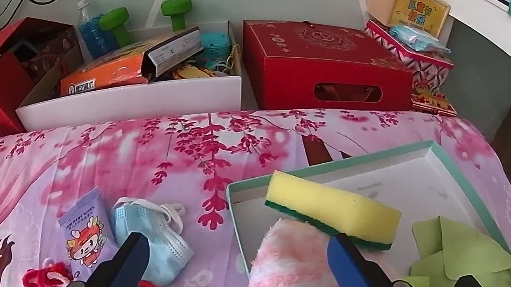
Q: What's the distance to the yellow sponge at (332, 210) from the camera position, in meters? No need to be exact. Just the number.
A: 0.15
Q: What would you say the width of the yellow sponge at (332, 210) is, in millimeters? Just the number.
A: 28
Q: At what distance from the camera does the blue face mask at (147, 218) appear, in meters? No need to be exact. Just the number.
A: 0.22
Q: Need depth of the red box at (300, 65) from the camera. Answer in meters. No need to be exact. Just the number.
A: 0.39
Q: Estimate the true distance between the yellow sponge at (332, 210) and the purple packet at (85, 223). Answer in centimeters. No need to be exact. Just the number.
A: 22
